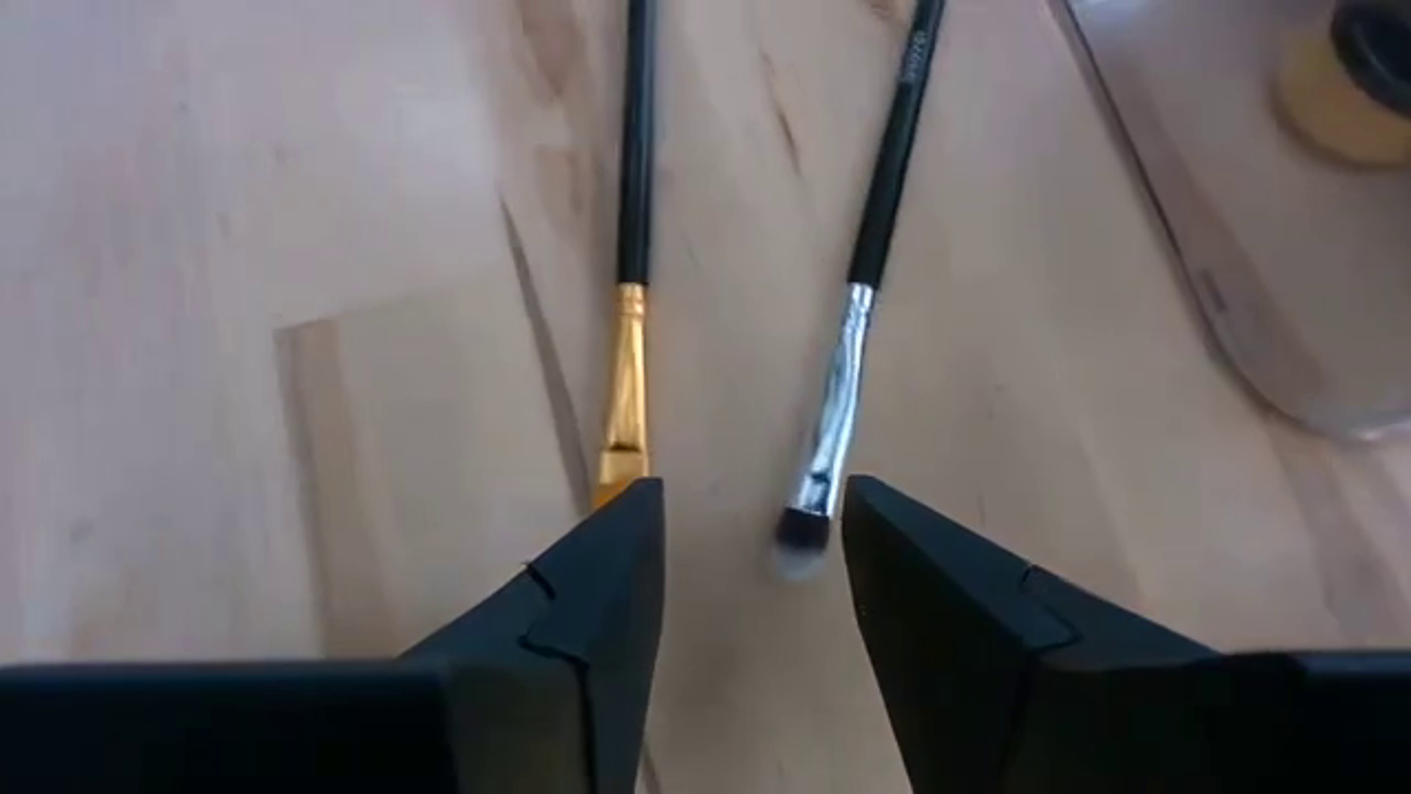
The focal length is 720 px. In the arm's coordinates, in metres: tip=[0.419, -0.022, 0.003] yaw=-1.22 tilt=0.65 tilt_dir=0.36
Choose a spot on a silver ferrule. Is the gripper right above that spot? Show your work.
Silver ferrule: at (834, 431)
Spot straight below the gripper: (765, 522)
Error right in the image ≈ 0.012 m
Error up in the image ≈ 0.016 m
Image right, in the arm's axes = (cos(yaw), sin(yaw)) = (cos(-1.22), sin(-1.22)) = (0.344, -0.939)
Image up, in the arm's axes = (-sin(yaw), cos(yaw)) = (0.939, 0.344)
Move = error right · image right + error up · image up = 0.012 · (0.344, -0.939) + 0.016 · (0.939, 0.344) = (0.019, -0.006) m
Target = tip + move = (0.419, -0.022) + (0.019, -0.006) = (0.438, -0.028) m
Length of the move = √(0.019² + (-0.006)²) = 0.01992 m
Lined up (within 0.02 m)? 0.01992 < 0.02, so yes
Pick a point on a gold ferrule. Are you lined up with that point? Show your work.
Gold ferrule: at (625, 398)
Spot straight below the gripper: (765, 522)
Error right in the image ≈ -0.023 m
Error up in the image ≈ 0.020 m
Image right, in the arm's axes = (cos(yaw), sin(yaw)) = (cos(-1.22), sin(-1.22)) = (0.344, -0.939)
Image up, in the arm's axes = (-sin(yaw), cos(yaw)) = (0.939, 0.344)
Move = error right · image right + error up · image up = -0.023 · (0.344, -0.939) + 0.020 · (0.939, 0.344) = (0.011, 0.028) m
Target = tip + move = (0.419, -0.022) + (0.011, 0.028) = (0.430, 0.006) m
Length of the move = √(0.011² + 0.028²) = 0.030 m
Lined up (within 0.02 m)? 0.030 ≥ 0.02, so no
